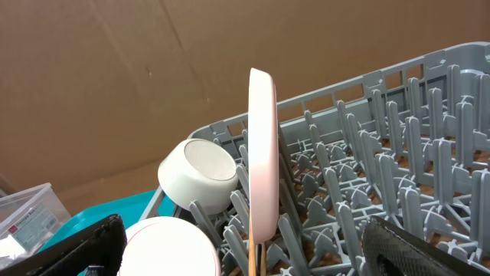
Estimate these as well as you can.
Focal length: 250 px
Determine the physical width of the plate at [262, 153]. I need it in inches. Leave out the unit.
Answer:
0.9
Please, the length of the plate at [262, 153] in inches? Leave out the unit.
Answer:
5.7
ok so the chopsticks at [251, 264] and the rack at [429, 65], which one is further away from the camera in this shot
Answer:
rack
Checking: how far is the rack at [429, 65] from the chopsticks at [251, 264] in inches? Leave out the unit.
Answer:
15.7
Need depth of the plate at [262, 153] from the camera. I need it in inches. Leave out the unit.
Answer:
7.3
